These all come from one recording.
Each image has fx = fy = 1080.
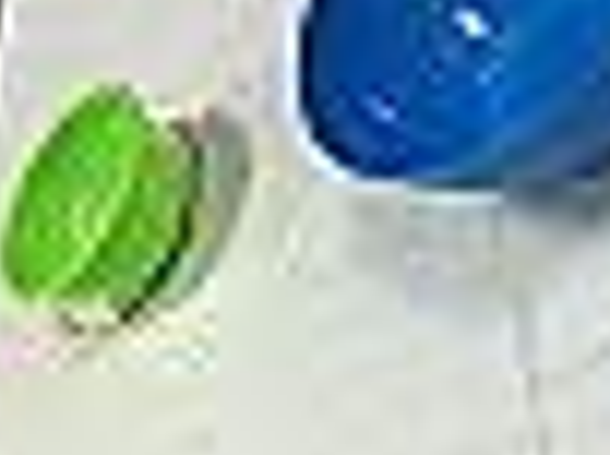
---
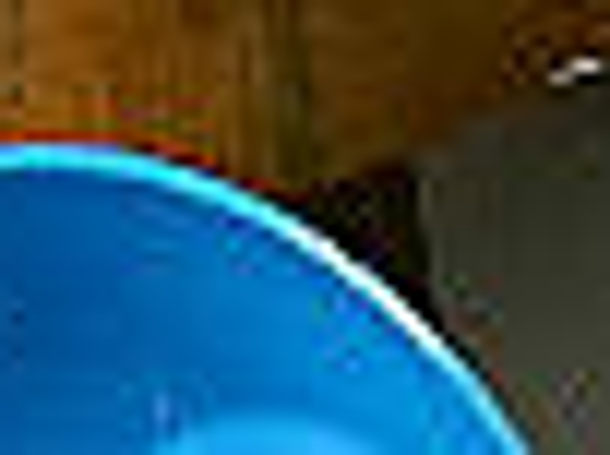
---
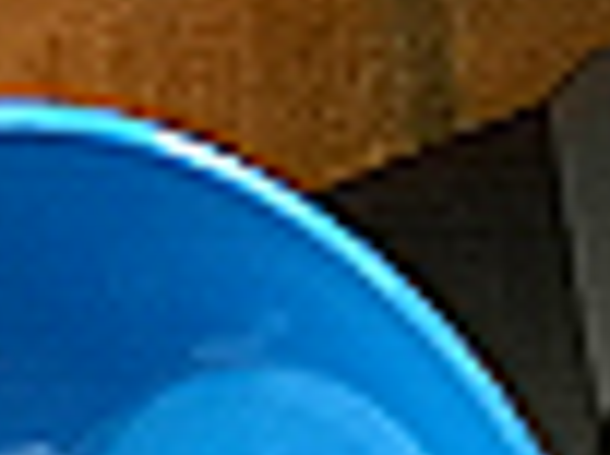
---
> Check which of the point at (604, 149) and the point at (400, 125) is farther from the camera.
The point at (400, 125).
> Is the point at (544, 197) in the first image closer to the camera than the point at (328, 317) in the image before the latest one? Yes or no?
No.
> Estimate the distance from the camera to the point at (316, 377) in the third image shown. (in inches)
6.7 inches.
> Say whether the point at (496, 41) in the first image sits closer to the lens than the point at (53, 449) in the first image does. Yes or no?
Yes.
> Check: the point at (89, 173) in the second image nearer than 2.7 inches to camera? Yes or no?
No.
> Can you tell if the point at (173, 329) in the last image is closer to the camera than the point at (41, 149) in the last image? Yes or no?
No.
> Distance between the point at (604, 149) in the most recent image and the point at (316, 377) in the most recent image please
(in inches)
14.0 inches.
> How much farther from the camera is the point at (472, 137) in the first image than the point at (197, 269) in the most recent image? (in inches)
9.0 inches.
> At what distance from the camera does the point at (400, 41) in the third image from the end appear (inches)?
15.7 inches.
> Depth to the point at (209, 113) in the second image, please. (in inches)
36.2 inches.
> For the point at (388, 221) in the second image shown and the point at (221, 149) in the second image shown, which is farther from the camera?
The point at (221, 149) in the second image shown.
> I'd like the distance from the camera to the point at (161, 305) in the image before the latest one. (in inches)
7.6 inches.
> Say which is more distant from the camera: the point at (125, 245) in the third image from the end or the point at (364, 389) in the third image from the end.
The point at (125, 245) in the third image from the end.
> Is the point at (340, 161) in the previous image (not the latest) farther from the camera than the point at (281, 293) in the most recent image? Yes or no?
Yes.
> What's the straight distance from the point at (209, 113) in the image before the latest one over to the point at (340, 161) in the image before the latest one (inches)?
5.2 inches.
